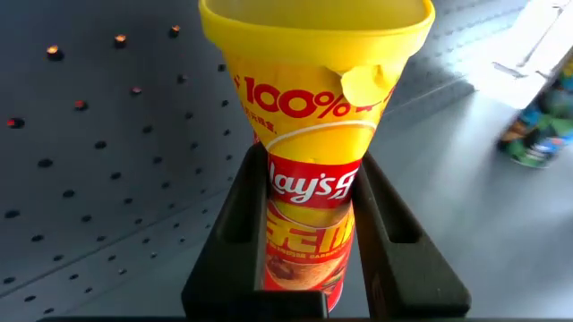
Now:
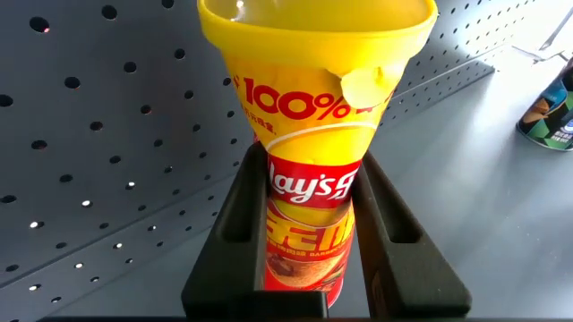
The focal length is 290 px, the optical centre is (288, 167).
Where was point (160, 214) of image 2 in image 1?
[156, 227]
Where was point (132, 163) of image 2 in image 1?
[131, 179]
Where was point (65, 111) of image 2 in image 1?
[70, 129]
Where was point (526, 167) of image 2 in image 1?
[504, 183]
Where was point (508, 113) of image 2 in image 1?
[488, 130]
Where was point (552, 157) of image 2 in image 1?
[528, 174]
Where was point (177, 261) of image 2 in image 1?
[171, 273]
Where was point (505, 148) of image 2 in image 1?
[485, 163]
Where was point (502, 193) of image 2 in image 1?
[482, 208]
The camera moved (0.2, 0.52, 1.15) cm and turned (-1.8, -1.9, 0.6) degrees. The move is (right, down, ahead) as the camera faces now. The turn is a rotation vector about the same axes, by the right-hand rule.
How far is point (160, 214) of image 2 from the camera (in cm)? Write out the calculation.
Match in image 1: (156, 227)
Lens distortion: small
Corrected for the turn = (156, 227) rotated by (1.8, 1.9, -0.6) degrees = (169, 218)
Parallax in x = 169 - 160 = 9 px, too small to triangulate
Depth by eye ≈ 23.5 cm
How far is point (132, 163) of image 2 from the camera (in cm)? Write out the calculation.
Match in image 1: (131, 179)
Lens distortion: small
Corrected for the turn = (131, 179) rotated by (1.8, 1.9, -0.6) degrees = (143, 171)
Parallax in x = 143 - 132 = 11 px
Pixels from centre = 143 - 288 = -145 px
Depth = (focal length × move right - pixels from centre × move ahead) / parallax = (290 × 0.2 - (-145) × 1.15) / 11 = (58 - (-166.75)) / 11 = 224.75 / 11 = 20.4 cm
